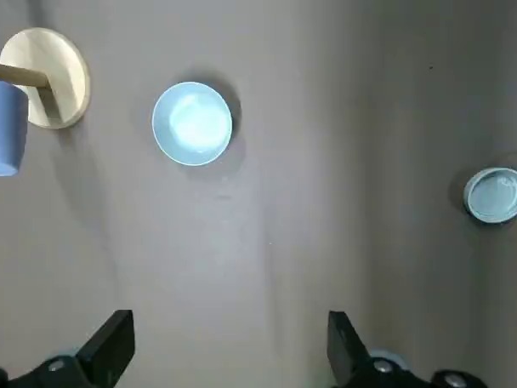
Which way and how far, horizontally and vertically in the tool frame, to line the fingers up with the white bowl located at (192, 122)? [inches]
left by 3.5 inches / up by 5.5 inches

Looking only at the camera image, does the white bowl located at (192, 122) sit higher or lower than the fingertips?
higher

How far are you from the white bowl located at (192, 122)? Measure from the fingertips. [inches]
approx 16.4 inches

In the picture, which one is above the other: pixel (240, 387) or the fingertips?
the fingertips

